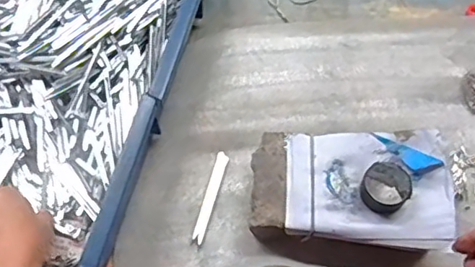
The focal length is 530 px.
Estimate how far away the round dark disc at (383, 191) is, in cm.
44.8
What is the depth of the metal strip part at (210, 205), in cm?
50.6
